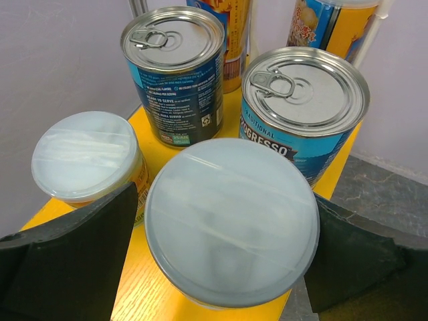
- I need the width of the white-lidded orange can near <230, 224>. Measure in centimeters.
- 6.6 cm
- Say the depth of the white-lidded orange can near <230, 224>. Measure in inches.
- 3.8 in
